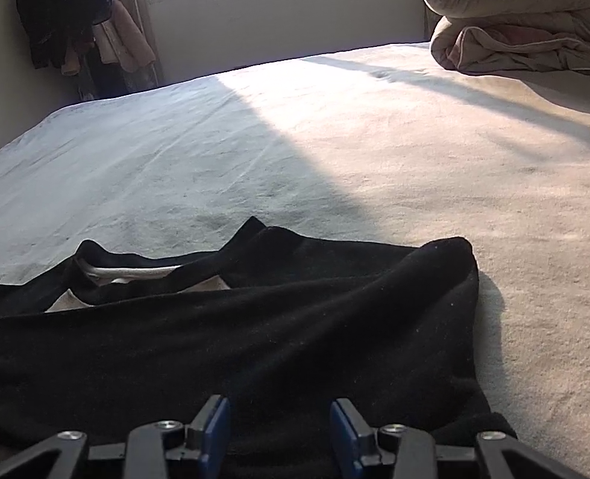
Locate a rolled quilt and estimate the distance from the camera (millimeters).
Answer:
(545,0), 635 millimeters

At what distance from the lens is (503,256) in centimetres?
24.6

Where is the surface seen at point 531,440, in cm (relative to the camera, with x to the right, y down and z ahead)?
(9.2, 7.4, 14.2)

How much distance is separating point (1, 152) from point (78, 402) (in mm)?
1449

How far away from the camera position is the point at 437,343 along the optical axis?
18.4 centimetres

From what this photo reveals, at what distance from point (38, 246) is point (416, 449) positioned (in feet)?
1.500

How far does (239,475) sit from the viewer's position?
0.144 metres

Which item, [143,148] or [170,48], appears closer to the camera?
[143,148]

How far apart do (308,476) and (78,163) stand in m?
0.738

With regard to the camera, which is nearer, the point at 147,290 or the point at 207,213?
the point at 147,290

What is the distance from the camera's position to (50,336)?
0.826ft

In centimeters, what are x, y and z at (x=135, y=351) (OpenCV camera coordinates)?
(-8.6, 5.9, 22.5)

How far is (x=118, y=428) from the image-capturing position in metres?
0.164

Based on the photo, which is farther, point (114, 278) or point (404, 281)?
point (114, 278)

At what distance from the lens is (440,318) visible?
0.655 feet

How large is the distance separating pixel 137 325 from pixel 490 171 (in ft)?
0.972

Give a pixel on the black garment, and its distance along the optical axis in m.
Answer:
(216,339), 0.222 m

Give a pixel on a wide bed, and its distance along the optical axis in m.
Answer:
(545, 236), 0.255 m

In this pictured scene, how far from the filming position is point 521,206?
29.2 cm

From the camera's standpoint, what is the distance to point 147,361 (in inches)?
8.51
